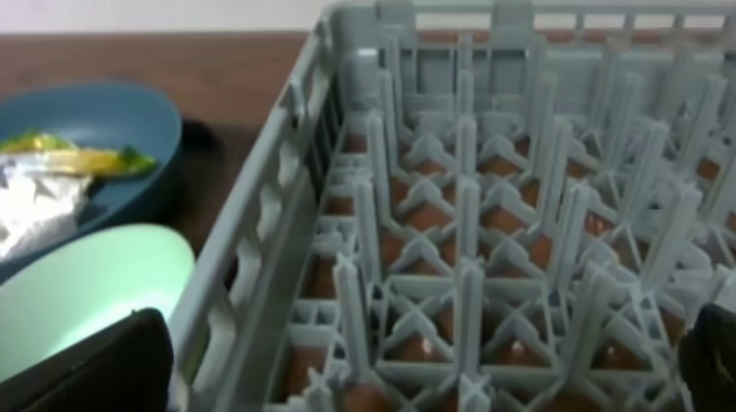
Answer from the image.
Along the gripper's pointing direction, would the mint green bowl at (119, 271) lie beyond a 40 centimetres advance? no
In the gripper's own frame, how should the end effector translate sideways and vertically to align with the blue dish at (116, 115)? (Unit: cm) left: 24.5 centimetres, then down: 7.0 centimetres
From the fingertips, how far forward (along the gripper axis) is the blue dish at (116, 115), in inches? approx. 12.7 inches
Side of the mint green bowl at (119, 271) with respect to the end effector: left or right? left
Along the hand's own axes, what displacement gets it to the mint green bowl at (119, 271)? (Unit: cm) left: 16.8 centimetres, then down: 10.6 centimetres, then forward: 16.7 centimetres
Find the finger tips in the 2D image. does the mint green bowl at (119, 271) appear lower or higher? higher
